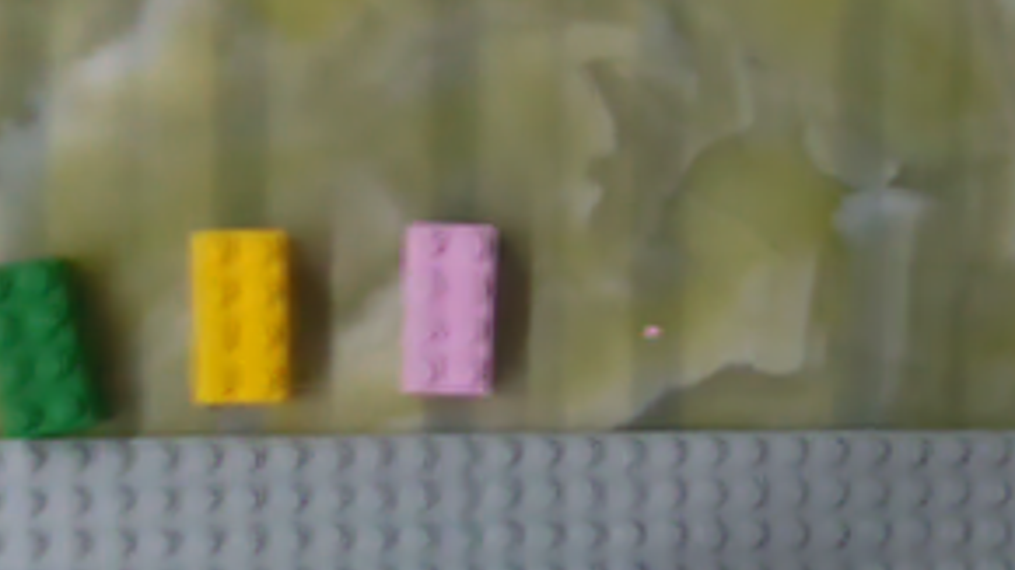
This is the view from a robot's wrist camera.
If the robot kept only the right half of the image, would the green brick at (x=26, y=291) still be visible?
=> No
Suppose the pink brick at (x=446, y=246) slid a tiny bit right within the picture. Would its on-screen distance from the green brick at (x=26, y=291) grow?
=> Yes
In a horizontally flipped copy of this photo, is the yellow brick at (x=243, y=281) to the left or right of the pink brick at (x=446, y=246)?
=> Right
